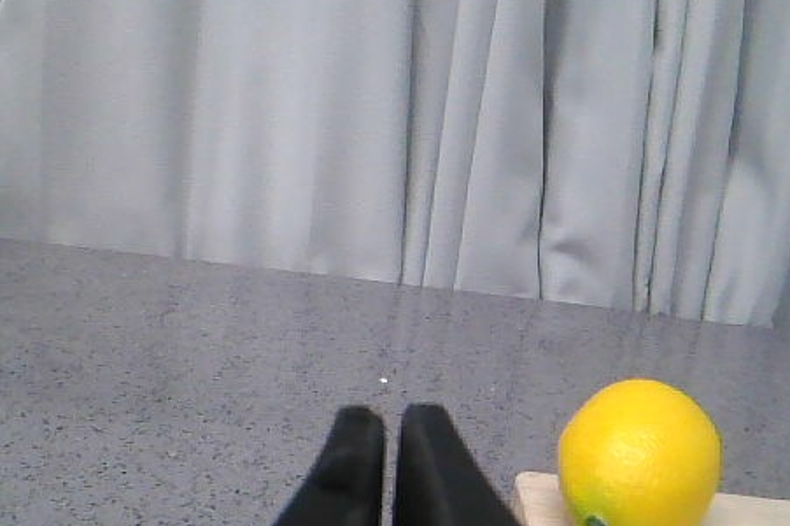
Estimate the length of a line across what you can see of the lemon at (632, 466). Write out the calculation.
True size ≈ 6.9 cm
Edge pixels: (559, 466), (720, 466)
Size in the image = 720 - 559 = 161 px
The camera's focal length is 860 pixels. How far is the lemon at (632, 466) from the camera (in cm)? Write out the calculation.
Depth = focal length × true size / size in the image = 860 × 6.9 / 161 = 36.9 cm
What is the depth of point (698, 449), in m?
0.37
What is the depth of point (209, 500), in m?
0.41
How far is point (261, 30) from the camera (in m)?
0.73
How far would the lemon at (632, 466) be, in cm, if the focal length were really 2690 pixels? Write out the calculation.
Depth = focal length × true size / size in the image = 2690 × 6.9 / 161 = 115.3 cm
